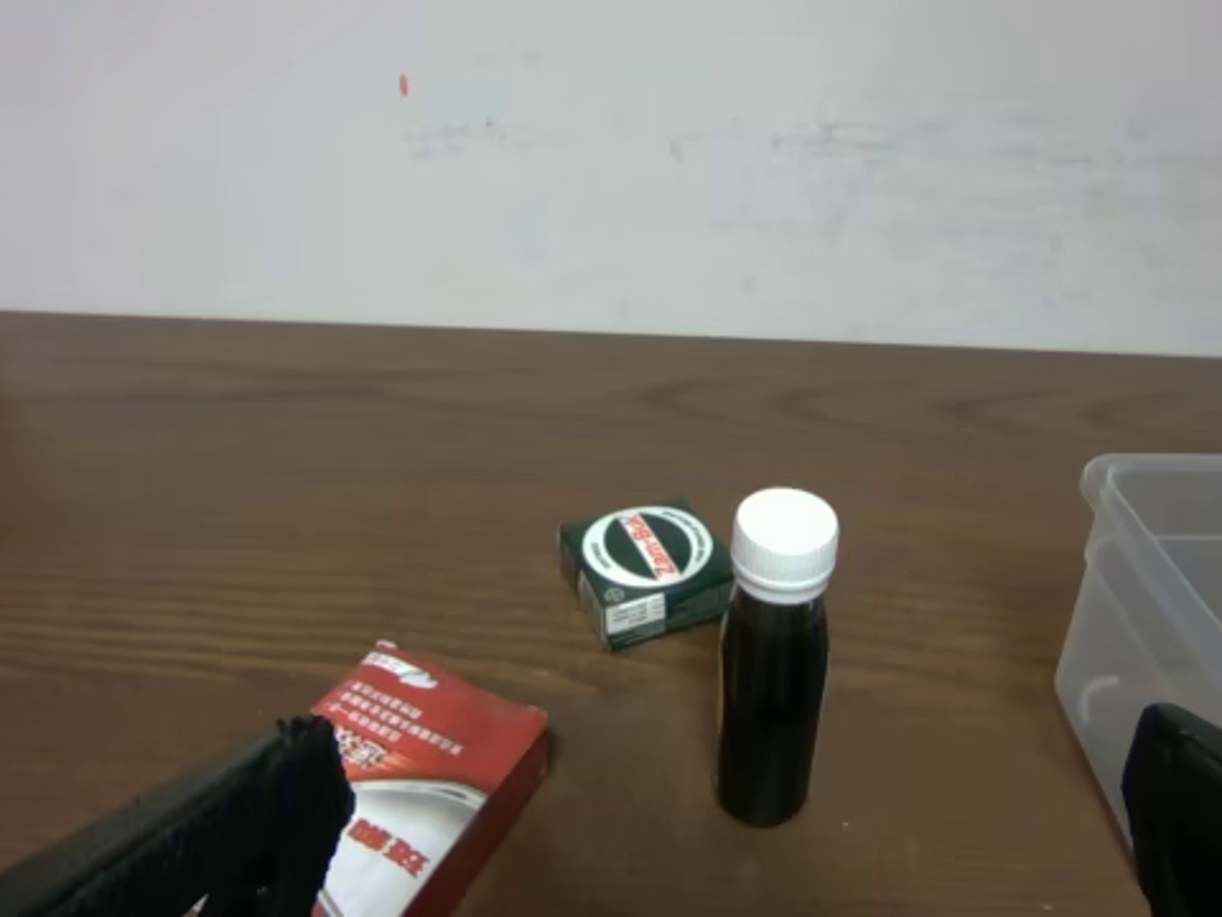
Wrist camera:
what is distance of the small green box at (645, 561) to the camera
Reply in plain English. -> The small green box at (645, 561) lies at roughly 34.9 cm from the camera.
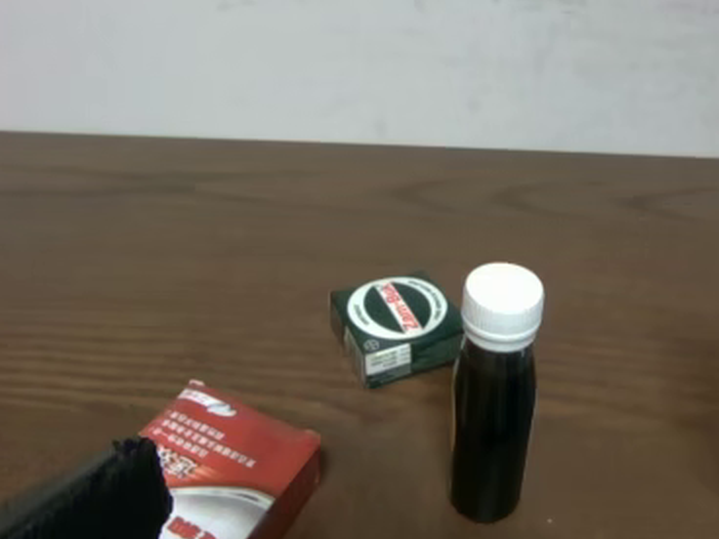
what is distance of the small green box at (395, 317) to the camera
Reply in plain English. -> The small green box at (395, 317) lies at roughly 35.1 cm from the camera.
